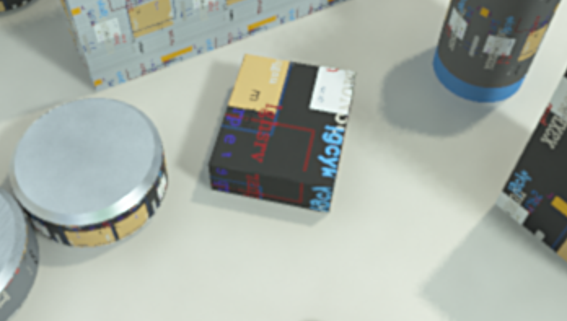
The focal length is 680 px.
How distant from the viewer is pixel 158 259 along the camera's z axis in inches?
15.00

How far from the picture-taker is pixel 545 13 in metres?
0.384

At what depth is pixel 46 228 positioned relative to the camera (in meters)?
0.369

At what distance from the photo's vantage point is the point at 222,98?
0.444 metres
